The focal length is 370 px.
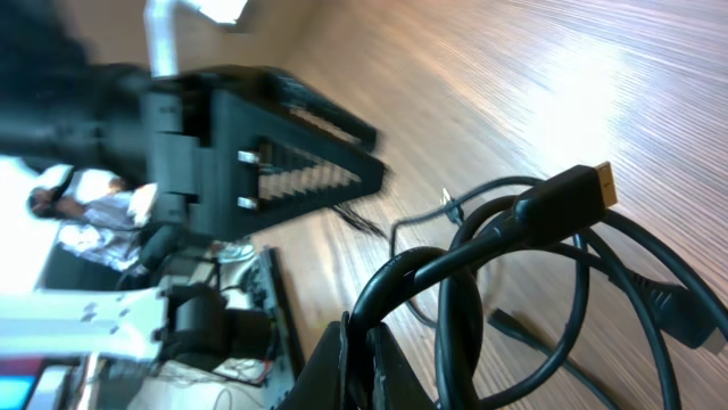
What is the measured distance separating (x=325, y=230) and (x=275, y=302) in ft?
0.400

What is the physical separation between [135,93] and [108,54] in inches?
27.43

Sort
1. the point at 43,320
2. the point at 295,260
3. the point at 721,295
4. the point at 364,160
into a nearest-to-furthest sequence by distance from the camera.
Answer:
the point at 364,160 < the point at 721,295 < the point at 43,320 < the point at 295,260

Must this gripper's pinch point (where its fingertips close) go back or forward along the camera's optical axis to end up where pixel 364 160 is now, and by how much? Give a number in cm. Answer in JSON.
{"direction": "forward", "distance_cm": 6.6}

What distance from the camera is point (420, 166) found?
0.404 metres

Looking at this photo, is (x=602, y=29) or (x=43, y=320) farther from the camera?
(x=43, y=320)

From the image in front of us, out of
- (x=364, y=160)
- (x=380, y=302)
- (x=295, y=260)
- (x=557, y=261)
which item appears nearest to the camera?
(x=380, y=302)

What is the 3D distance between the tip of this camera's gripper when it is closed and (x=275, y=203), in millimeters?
85

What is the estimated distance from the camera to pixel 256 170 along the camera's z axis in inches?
6.14

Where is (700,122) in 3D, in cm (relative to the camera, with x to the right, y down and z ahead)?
(21.4, -5.2, 23.0)

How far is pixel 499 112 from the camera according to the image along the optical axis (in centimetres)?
34.5

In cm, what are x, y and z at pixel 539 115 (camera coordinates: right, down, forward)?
(15.4, -7.6, 31.4)

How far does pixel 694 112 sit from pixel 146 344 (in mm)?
494

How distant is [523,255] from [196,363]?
347 millimetres

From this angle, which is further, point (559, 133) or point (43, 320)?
point (43, 320)

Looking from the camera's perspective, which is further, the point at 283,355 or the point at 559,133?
the point at 283,355

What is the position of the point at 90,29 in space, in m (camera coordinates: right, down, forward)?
(-0.494, -0.320, 0.668)

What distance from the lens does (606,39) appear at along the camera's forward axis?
0.289m

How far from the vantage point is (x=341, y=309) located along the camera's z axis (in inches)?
17.22

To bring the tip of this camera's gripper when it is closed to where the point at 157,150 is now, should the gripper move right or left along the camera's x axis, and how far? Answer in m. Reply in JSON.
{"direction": "left", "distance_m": 0.083}

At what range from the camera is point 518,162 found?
0.318m

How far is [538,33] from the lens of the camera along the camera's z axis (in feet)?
1.106

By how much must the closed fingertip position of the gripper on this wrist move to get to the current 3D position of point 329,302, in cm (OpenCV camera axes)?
(-3.8, 8.7, 36.3)

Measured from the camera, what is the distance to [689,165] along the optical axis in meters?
0.228

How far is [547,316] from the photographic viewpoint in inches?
10.48

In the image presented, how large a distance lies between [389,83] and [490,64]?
152 mm

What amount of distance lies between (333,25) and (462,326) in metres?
0.681
